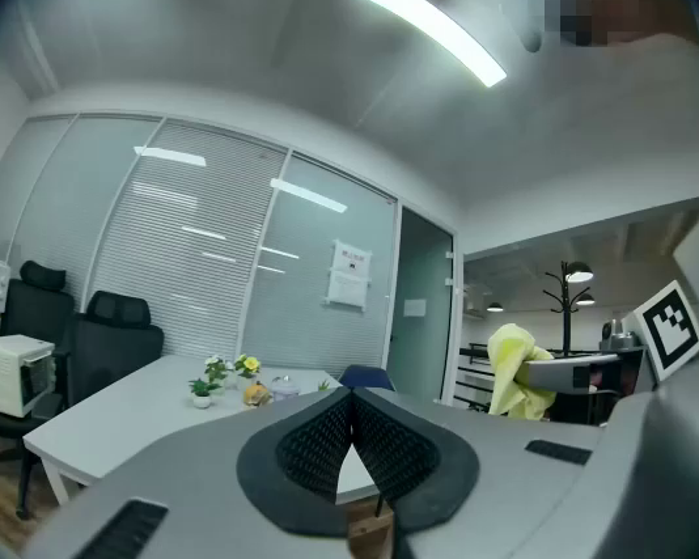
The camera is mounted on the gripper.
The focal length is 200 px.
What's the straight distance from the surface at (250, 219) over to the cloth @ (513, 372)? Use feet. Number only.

4.9

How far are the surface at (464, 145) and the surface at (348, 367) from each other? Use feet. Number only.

9.0

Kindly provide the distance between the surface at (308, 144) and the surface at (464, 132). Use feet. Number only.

5.8

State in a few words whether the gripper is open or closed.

Closed, fingertips touching

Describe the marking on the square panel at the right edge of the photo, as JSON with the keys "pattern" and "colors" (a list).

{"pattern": "blocky square marker code", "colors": ["black", "white"]}

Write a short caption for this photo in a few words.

Gripper's view of a glass-walled office

